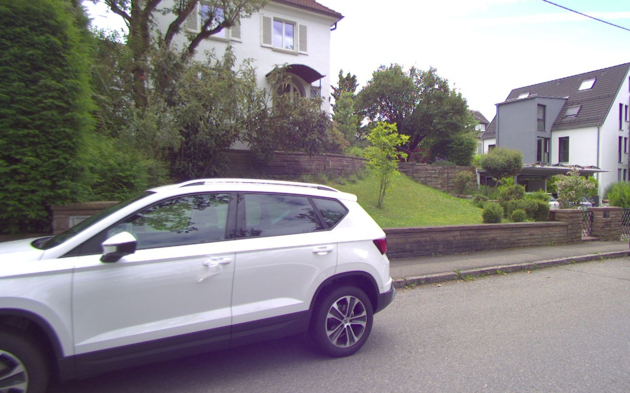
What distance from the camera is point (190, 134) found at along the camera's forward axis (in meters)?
10.1

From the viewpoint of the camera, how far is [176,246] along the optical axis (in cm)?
294

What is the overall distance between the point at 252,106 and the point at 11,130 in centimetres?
665

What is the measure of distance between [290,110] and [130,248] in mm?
8880

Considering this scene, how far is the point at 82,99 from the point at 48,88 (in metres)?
0.39

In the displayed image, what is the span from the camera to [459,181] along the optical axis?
52.7ft

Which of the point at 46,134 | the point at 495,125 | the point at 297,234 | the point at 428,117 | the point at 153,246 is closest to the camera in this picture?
the point at 153,246

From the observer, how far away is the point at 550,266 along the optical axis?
26.4ft

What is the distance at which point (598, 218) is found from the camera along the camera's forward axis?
1235cm

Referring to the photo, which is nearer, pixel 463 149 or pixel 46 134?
pixel 46 134

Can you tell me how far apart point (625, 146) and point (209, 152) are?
40841 mm

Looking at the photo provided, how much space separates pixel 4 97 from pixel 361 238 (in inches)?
199

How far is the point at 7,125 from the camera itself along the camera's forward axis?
521 centimetres

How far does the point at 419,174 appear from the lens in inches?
637

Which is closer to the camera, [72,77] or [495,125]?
[72,77]

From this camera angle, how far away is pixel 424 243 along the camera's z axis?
867 cm

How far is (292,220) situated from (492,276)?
5238 mm

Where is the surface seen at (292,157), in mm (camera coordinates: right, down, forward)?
(-710, -1217, 12339)

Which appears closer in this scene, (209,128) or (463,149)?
(209,128)

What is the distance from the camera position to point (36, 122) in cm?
540

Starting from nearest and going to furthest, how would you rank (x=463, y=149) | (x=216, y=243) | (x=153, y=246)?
(x=153, y=246) < (x=216, y=243) < (x=463, y=149)

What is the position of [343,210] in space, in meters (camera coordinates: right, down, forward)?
(0.28, 0.13, 3.79)

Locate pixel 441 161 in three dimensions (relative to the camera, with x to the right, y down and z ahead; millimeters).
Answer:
(5648, -1517, 16687)
